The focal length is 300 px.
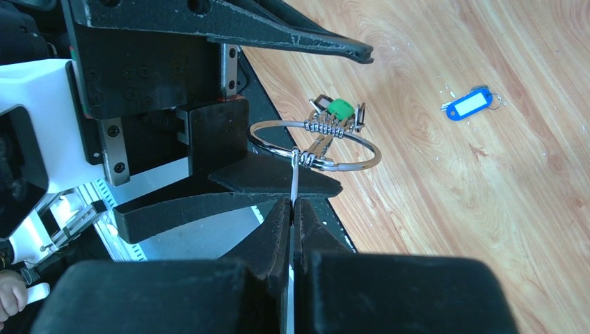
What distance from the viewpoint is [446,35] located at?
34.0 cm

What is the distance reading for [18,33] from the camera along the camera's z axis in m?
0.154

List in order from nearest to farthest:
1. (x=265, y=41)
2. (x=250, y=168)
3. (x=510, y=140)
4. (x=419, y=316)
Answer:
(x=419, y=316) → (x=265, y=41) → (x=250, y=168) → (x=510, y=140)

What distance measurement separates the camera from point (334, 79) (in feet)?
1.339

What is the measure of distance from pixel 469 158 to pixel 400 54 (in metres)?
0.152

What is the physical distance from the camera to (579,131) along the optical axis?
1.011ft

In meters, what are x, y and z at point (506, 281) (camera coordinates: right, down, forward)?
(0.268, 0.145, 0.369)

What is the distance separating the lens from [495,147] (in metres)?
0.343

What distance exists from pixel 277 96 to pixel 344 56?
318 millimetres

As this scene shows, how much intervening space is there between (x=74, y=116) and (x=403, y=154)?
355mm

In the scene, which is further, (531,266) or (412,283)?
(531,266)

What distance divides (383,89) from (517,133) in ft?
0.517

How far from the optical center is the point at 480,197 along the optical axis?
361 mm

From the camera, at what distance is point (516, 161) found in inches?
13.28

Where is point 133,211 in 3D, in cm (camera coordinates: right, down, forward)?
(-7.8, 2.3, 14.7)

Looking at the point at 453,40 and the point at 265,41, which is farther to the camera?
the point at 453,40

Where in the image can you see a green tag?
[339,109]

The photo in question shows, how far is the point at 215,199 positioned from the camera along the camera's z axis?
0.544 feet
